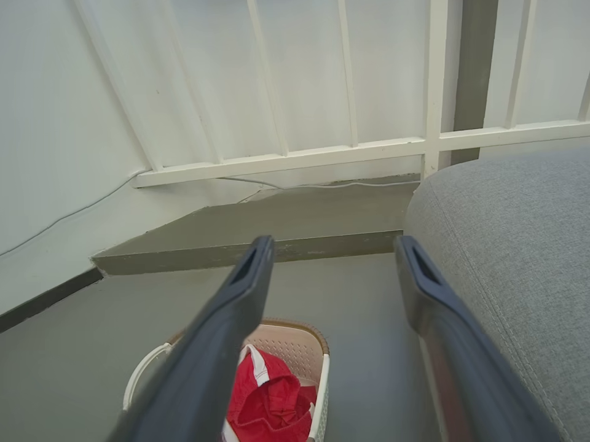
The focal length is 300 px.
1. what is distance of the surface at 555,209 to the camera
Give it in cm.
I'd say 29.2 cm.
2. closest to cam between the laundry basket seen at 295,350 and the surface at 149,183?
That's the laundry basket seen at 295,350.
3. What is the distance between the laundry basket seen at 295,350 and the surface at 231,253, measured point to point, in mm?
About 416 mm.
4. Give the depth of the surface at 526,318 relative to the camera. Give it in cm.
Estimated at 22.3 cm.
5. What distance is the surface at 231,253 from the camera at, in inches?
The surface at 231,253 sits about 33.8 in away.
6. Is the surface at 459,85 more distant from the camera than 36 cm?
Yes.
